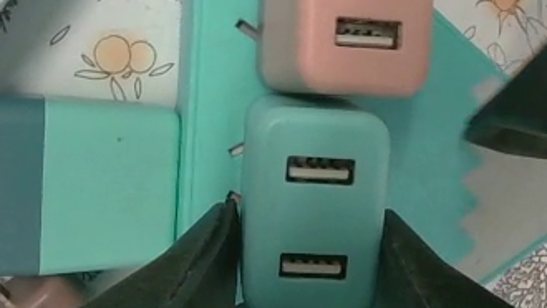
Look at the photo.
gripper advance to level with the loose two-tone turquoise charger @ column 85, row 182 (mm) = 7
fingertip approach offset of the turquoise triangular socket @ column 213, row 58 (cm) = 3.1
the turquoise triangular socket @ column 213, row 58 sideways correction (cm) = left by 2.2
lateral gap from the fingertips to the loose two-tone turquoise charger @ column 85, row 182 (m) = left by 0.051
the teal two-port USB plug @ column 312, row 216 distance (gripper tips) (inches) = 1.0
